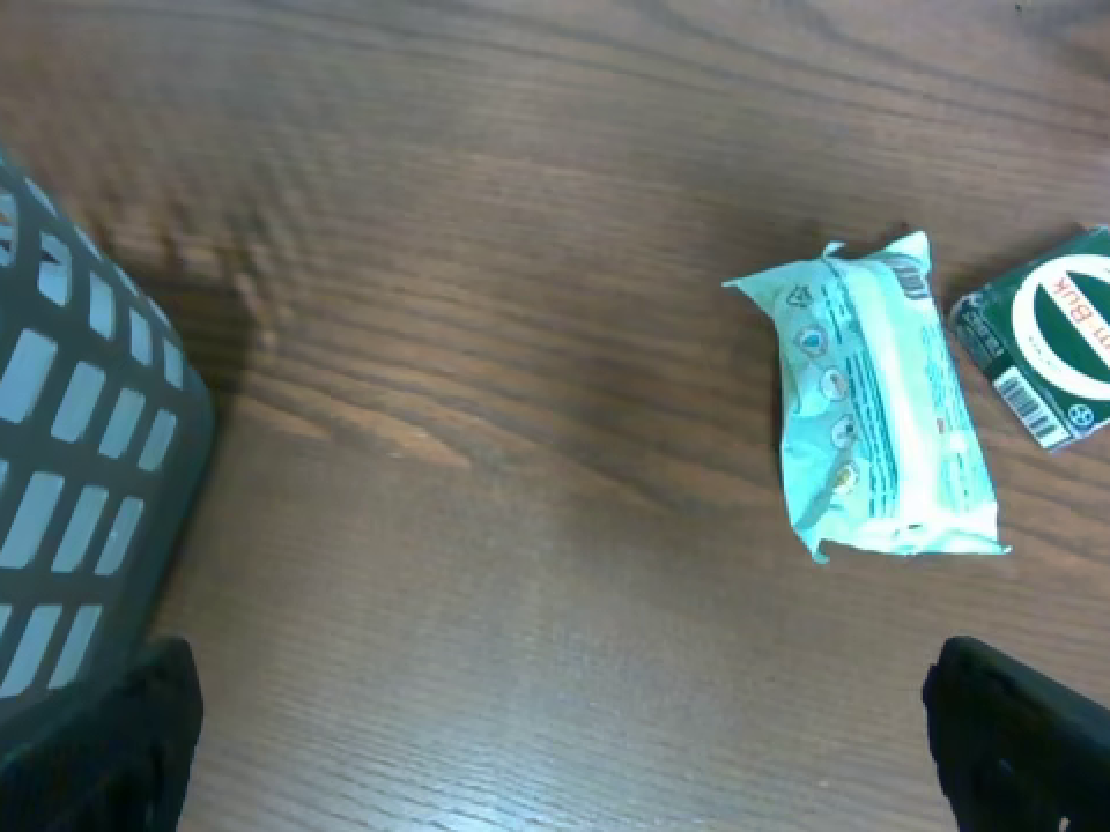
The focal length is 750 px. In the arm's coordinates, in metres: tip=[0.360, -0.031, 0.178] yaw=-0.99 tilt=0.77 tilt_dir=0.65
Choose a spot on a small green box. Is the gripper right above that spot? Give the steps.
Small green box: pixel (1078, 336)
Where the gripper would land: (586, 668)
Gap right in the picture ≈ 0.176 m
Gap up in the picture ≈ 0.115 m
Picture right, in the arm's axes = (cos(yaw), sin(yaw)) = (cos(-0.99), sin(-0.99)) = (0.549, -0.836)
Picture up, in the arm's axes = (-sin(yaw), cos(yaw)) = (0.836, 0.549)
Move = gap right * picture right + gap up * picture up = 0.176 * (0.549, -0.836) + 0.115 * (0.836, 0.549) = (0.193, -0.084) m
Goal = tip + move = (0.360, -0.031) + (0.193, -0.084) = (0.553, -0.115) m
Length of the move = sqrt(0.193^2 + (-0.084)^2) = 0.210 m
Lined up (within 0.02 m)? 0.210 >= 0.02, so no
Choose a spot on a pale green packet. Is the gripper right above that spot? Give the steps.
Pale green packet: pixel (889, 493)
Where the gripper would land: (586, 668)
Gap right in the picture ≈ 0.101 m
Gap up in the picture ≈ 0.057 m
Picture right, in the arm's axes = (cos(yaw), sin(yaw)) = (cos(-0.99), sin(-0.99)) = (0.549, -0.836)
Picture up, in the arm's axes = (-sin(yaw), cos(yaw)) = (0.836, 0.549)
Move = gap right * picture right + gap up * picture up = 0.101 * (0.549, -0.836) + 0.057 * (0.836, 0.549) = (0.103, -0.053) m
Goal = tip + move = (0.360, -0.031) + (0.103, -0.053) = (0.463, -0.084) m
Length of the move = sqrt(0.103^2 + (-0.053)^2) = 0.116 m
Lined up (within 0.02 m)? 0.116 >= 0.02, so no
